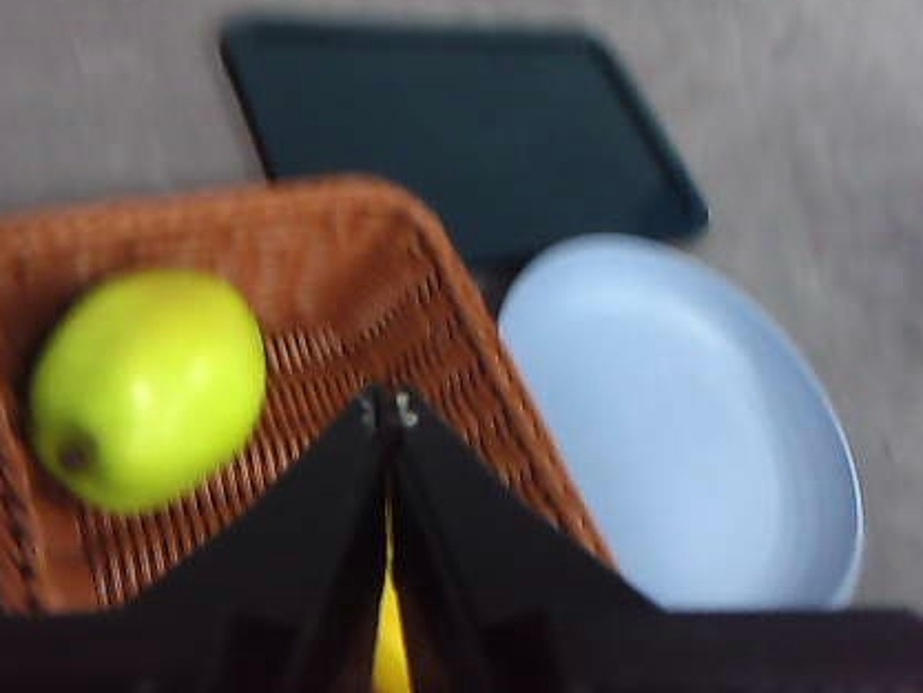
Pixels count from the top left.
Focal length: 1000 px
> distance from camera to the green apple?
30.4 centimetres.
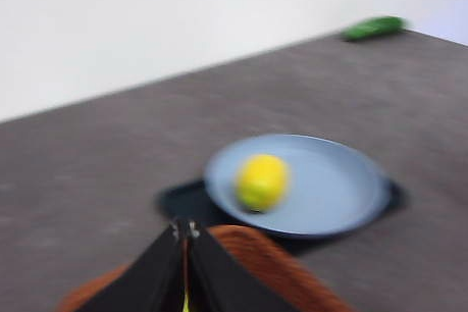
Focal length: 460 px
> distance from camera to the lemon located at (264, 174)?
52.9 centimetres.
